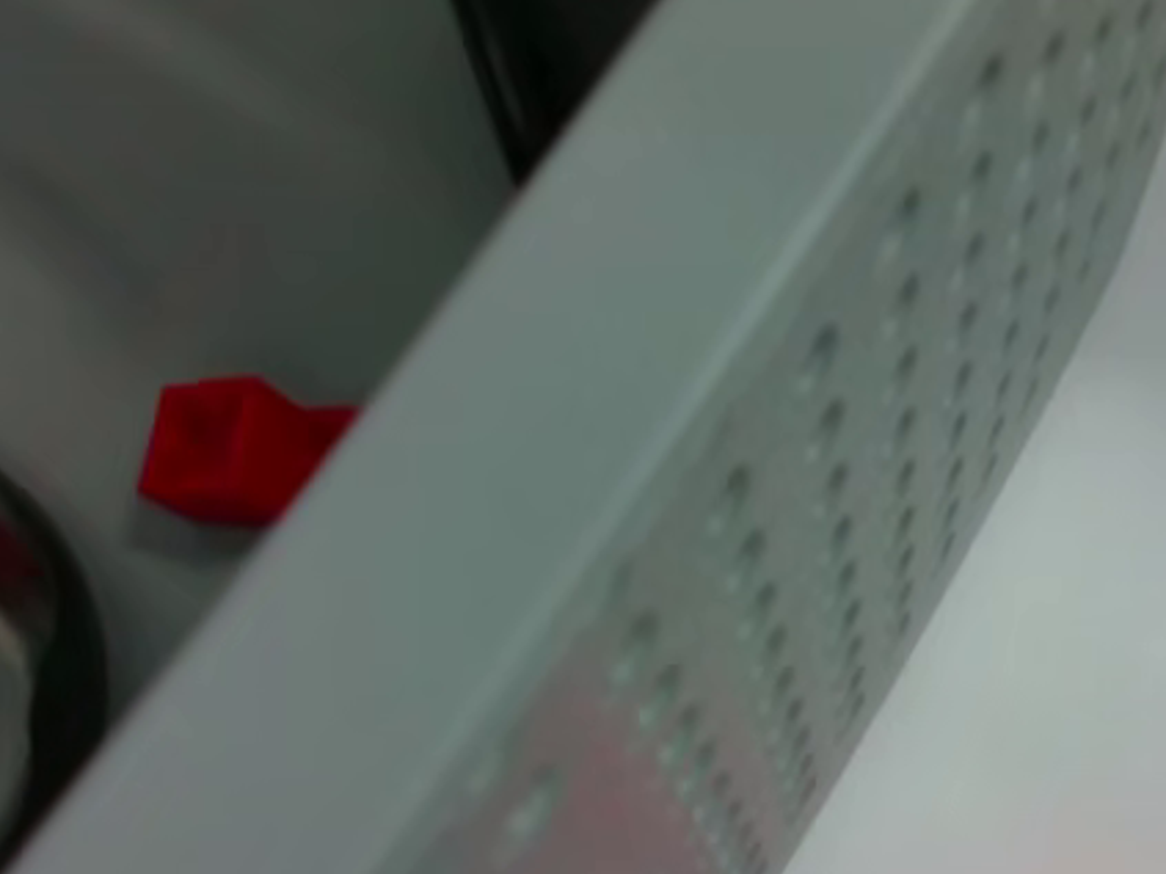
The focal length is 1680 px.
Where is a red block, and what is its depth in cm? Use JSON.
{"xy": [232, 448], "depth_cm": 21.4}
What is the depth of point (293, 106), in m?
0.242
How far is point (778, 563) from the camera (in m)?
0.115
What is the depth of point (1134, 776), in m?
0.207
